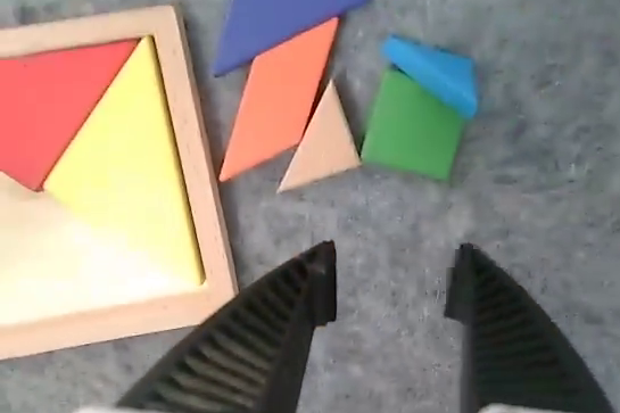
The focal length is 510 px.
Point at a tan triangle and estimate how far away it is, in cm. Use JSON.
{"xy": [321, 142], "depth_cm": 19.3}
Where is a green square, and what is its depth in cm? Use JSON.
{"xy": [412, 125], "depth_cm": 19.4}
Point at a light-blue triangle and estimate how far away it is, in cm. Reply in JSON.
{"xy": [432, 73], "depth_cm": 17.9}
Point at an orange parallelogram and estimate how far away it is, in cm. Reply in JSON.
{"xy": [279, 97], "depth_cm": 18.9}
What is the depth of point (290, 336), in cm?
9.5
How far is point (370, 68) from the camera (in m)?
0.20
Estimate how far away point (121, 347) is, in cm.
20.9
